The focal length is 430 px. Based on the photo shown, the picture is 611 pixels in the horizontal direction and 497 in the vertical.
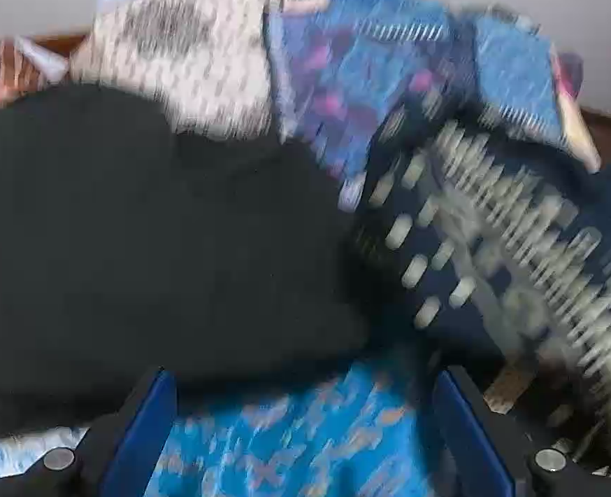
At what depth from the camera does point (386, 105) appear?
0.355 metres

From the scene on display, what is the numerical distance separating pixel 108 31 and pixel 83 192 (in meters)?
0.245

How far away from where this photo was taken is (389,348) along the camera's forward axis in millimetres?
244

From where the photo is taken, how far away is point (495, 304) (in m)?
0.163

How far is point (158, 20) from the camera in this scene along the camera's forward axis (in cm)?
38.2

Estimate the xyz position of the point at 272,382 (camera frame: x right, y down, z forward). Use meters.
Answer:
(-0.018, 0.073, 0.226)

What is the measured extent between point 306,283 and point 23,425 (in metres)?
0.180

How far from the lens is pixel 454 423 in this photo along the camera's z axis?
9.6cm

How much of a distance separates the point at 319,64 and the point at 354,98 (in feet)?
0.241

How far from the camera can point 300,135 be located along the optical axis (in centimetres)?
36.1

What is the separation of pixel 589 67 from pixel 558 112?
1301 millimetres

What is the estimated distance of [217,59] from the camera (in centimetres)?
38.8

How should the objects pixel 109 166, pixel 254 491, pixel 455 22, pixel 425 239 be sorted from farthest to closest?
pixel 455 22 > pixel 109 166 > pixel 254 491 > pixel 425 239

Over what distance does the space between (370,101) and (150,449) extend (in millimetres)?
341

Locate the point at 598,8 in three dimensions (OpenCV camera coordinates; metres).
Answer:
(1.152, -0.963, 1.207)

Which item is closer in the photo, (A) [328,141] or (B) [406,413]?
(B) [406,413]

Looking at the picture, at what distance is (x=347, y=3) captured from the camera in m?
0.536

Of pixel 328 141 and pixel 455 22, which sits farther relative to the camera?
pixel 455 22

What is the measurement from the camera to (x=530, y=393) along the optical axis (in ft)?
0.495

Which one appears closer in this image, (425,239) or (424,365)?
(425,239)

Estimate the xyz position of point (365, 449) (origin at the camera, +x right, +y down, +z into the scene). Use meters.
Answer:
(0.033, 0.110, 0.217)

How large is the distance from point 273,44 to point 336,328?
0.346 meters

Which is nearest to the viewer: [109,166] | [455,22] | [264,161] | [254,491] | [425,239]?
[425,239]
